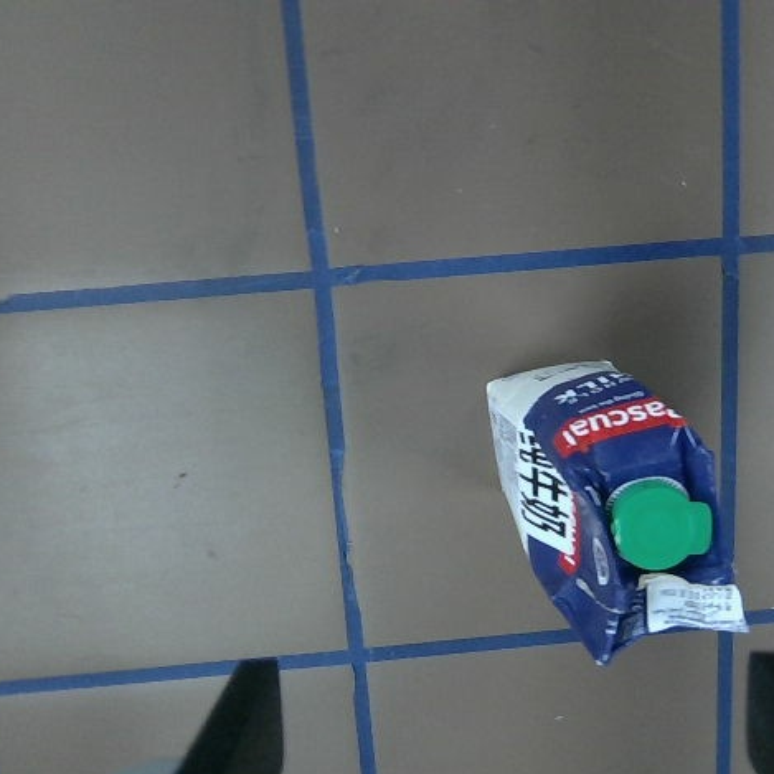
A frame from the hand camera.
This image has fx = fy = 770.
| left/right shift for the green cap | right: 6.2 cm |
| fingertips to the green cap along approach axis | 11.4 cm |
